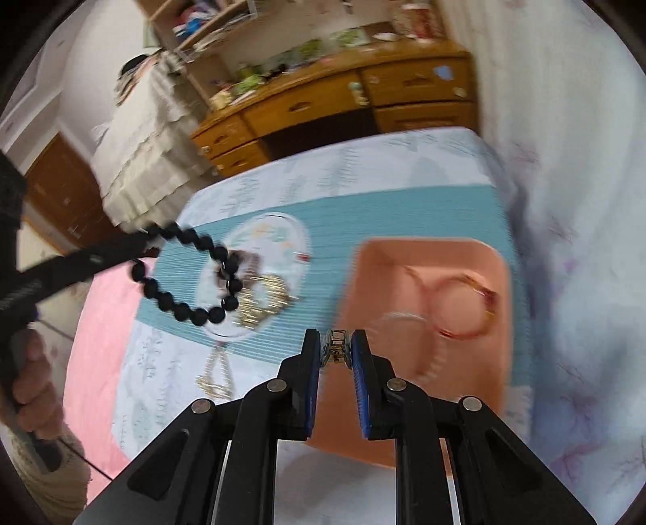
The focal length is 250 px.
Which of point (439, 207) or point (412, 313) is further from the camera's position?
point (439, 207)

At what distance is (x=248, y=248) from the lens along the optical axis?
0.358 meters

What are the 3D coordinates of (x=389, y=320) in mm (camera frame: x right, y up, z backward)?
(52, -39, -222)

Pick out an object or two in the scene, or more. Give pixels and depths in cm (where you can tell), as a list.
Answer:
- black bead bracelet (190,275)
- red cord bracelet (460,307)
- gold hair comb (263,301): 29.4 cm
- pearl necklace (216,374)
- pink tray (428,259): 22.1 cm
- pearl bracelet (408,343)

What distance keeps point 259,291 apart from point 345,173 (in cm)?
21.9

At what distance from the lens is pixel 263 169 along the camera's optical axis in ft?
1.557

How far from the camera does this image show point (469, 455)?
48mm

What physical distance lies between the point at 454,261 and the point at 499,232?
7.5cm

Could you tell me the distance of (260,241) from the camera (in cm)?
35.6

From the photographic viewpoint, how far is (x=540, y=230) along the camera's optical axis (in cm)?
33.3

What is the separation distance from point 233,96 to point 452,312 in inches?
49.42

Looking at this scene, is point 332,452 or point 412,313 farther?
point 412,313

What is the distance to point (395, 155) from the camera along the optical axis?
0.342 metres

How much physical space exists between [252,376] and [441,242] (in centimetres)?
23.7

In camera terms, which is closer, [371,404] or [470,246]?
[371,404]

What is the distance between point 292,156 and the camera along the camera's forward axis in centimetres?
45.3

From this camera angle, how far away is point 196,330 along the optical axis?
32.0cm

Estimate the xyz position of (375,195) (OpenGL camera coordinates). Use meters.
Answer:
(0.056, 0.110, -0.313)
